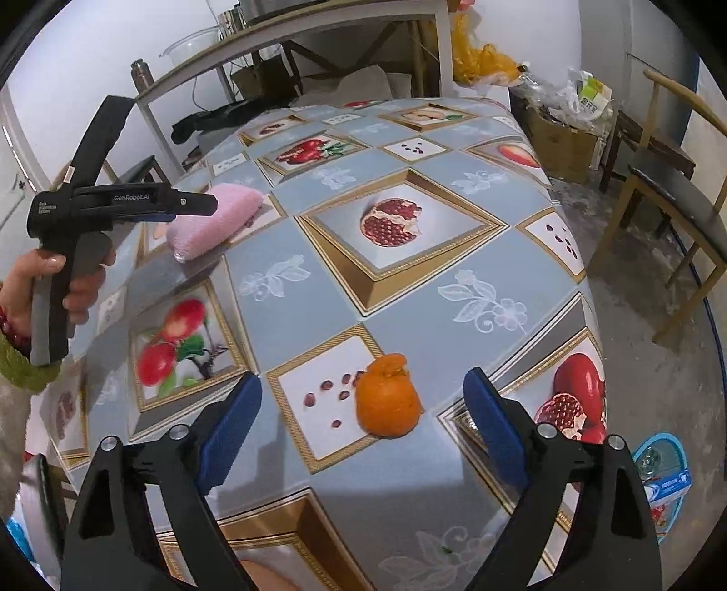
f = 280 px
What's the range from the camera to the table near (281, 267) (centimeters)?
roughly 21.3 centimeters
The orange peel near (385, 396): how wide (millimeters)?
roughly 30 millimeters
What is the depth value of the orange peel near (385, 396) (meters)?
roughly 0.124 meters
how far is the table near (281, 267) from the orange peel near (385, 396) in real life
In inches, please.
roughly 5.3 inches
